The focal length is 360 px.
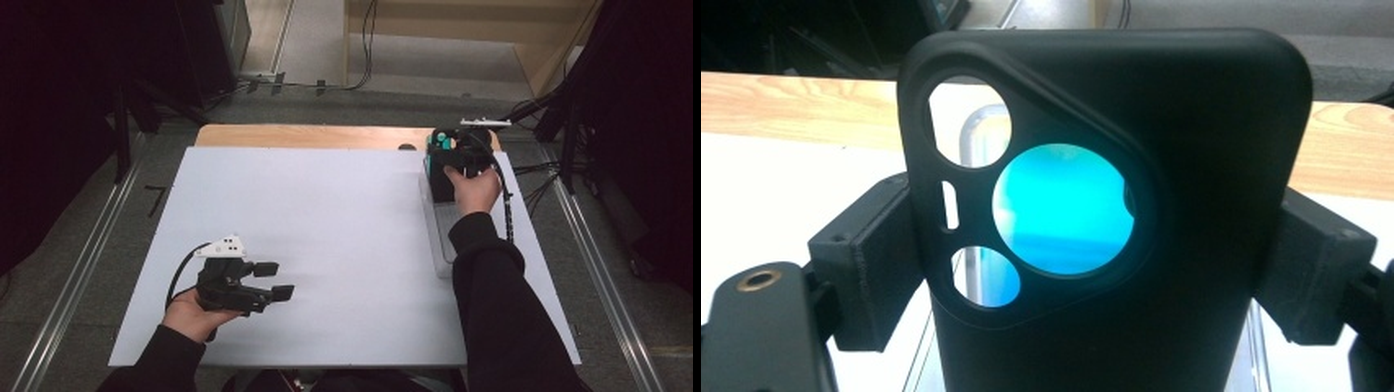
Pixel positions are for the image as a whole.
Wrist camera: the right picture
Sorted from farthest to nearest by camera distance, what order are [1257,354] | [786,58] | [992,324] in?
1. [786,58]
2. [1257,354]
3. [992,324]

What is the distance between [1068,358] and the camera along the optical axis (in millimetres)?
94

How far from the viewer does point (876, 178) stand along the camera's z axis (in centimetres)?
25.2

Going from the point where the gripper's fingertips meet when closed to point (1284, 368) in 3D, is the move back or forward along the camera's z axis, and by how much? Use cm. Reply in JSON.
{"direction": "forward", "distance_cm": 4.3}

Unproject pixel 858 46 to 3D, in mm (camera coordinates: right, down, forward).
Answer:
(-668, -530, 1253)

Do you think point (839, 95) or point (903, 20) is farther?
point (903, 20)

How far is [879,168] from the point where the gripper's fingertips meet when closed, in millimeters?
196

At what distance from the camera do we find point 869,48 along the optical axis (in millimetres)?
1259

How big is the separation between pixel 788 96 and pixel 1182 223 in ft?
1.383

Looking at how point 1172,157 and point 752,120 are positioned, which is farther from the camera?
point 752,120

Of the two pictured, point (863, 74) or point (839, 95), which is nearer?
point (839, 95)

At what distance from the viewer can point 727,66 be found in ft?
3.803

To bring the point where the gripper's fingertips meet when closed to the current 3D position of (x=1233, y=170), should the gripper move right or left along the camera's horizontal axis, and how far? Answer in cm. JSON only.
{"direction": "right", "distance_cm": 3.0}

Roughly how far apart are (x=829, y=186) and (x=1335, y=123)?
369 mm

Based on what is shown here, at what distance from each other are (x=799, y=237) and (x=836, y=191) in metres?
0.038

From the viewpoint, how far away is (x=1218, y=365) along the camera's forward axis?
9.2 centimetres

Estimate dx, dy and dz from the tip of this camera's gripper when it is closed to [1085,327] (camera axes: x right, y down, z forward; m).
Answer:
(0.001, 0.027, -0.023)

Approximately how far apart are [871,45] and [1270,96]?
4.805ft

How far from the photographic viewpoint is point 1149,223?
0.079 metres

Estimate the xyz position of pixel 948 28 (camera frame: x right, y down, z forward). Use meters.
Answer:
(-0.427, -0.727, 1.537)

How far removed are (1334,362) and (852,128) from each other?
371 millimetres

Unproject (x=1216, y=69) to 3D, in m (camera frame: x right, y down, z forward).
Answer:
(0.032, -0.024, 0.067)

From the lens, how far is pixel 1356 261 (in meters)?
0.068

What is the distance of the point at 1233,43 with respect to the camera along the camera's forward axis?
0.218 ft

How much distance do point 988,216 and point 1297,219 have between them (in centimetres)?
6.7

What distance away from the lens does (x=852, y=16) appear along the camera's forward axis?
1.171 meters

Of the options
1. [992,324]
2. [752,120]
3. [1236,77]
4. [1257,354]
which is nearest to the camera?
[1236,77]
